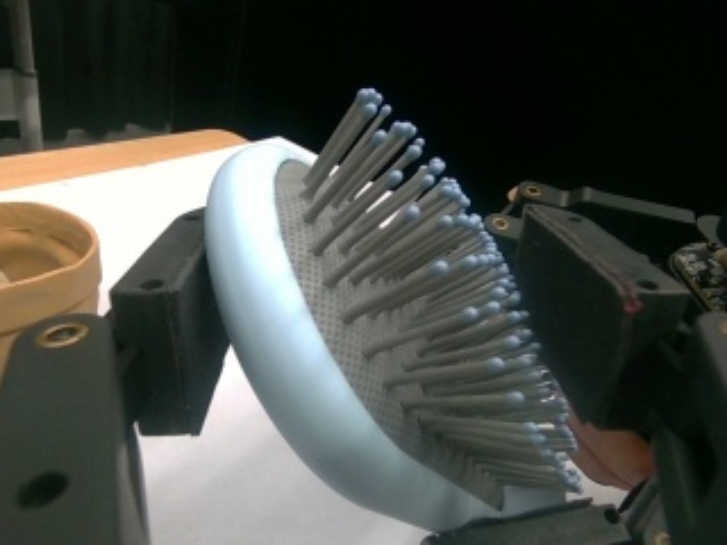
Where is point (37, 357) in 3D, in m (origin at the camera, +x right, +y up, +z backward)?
(-0.045, -0.012, -0.067)

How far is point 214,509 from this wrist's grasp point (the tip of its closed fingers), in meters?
0.155

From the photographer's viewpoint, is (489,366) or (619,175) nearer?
(489,366)

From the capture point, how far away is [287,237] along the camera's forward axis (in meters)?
0.085

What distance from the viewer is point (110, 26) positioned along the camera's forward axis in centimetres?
191.2

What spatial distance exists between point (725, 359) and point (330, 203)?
0.212 ft

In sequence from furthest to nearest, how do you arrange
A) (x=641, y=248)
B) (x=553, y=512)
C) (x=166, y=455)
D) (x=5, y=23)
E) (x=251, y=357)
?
(x=5, y=23), (x=166, y=455), (x=641, y=248), (x=553, y=512), (x=251, y=357)

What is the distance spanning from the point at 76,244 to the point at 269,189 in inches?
6.77

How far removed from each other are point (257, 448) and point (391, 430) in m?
0.171

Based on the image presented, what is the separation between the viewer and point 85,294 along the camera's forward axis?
20.1 centimetres

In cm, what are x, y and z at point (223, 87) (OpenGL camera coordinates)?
(-41.0, 54.2, -143.2)

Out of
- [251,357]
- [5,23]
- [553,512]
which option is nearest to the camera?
[251,357]

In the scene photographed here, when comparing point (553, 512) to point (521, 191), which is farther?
point (521, 191)

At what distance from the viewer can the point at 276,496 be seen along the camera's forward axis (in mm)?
216

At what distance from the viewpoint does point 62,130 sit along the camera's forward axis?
6.385 ft

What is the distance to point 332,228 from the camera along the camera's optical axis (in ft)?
0.291

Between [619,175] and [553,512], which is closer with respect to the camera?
[553,512]

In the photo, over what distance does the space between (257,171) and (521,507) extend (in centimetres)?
8.7

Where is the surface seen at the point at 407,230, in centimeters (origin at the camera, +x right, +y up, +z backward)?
(0.8, 0.8, -9.0)

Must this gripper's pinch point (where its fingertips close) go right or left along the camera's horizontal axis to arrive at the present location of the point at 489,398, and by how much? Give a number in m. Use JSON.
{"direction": "right", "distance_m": 0.021}

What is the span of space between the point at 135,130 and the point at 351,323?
8.044ft

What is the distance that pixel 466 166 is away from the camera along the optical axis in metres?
1.252

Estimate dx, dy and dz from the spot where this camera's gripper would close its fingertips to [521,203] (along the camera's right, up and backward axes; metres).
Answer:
(0.050, 0.019, -0.058)

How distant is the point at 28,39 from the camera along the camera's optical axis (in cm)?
139.2

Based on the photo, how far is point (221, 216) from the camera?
0.271ft

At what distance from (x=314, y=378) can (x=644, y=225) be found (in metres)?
0.127

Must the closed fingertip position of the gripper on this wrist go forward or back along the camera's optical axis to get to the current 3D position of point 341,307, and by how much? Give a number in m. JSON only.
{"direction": "back", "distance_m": 0.022}
